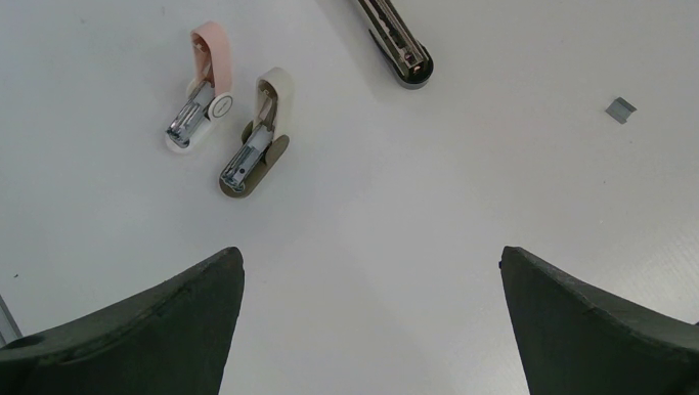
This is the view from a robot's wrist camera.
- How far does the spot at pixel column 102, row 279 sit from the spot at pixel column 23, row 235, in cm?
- Roughly 8.0 cm.
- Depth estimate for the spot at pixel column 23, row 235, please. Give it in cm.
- Roughly 38.1 cm.
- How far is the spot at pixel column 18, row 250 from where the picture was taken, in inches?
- Roughly 15.0 in.
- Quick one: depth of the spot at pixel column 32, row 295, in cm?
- Roughly 37.4 cm.
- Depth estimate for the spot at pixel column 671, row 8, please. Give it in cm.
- Roughly 33.3 cm.
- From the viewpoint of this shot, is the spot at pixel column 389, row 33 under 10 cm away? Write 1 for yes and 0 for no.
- 0
